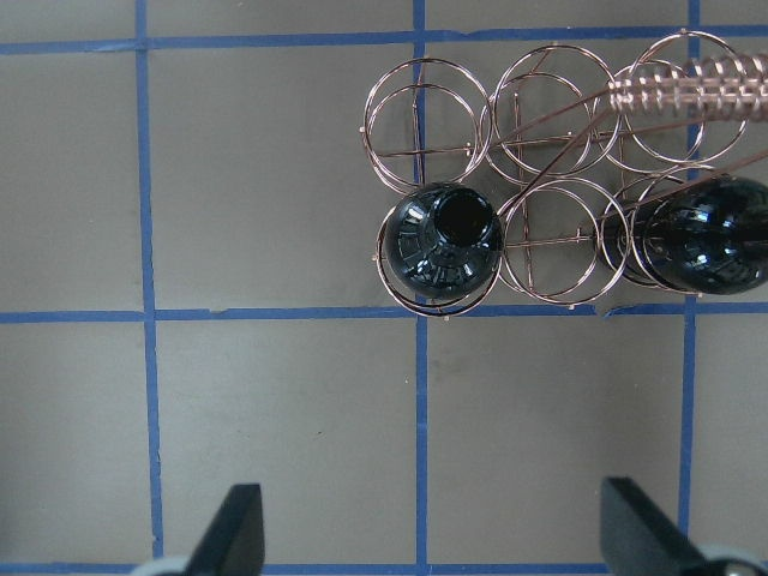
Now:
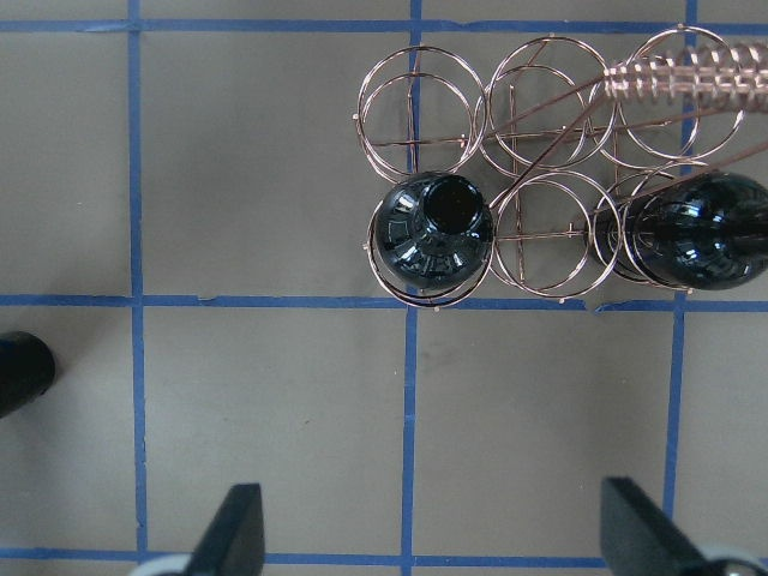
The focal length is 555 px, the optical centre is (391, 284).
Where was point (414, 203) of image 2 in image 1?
[424, 215]
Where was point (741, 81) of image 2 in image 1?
[745, 90]
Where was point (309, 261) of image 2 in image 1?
[318, 272]
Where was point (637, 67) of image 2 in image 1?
[642, 80]
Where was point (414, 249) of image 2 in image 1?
[424, 260]
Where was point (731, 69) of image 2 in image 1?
[735, 79]
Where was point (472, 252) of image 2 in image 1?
[482, 261]
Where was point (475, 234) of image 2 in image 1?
[485, 244]
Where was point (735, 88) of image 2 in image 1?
[739, 97]
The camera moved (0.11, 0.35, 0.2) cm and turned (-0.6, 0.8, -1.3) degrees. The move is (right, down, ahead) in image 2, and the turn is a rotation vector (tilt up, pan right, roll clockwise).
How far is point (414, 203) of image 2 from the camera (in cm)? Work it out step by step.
In image 1: (424, 215)
Lens distortion: small
With the camera's turn undone = (424, 215) rotated by (0.6, -0.8, 1.3) degrees = (418, 210)
Parallax in y = 210 − 203 = 7 px, too small to triangulate
Depth by eye ≈ 31.3 cm
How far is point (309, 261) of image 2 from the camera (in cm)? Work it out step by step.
In image 1: (318, 272)
Lens distortion: small
With the camera's turn undone = (318, 272) rotated by (0.6, -0.8, 1.3) degrees = (310, 264)
Parallax in y = 264 − 261 = 3 px, too small to triangulate
Depth by eye ≈ 49.2 cm
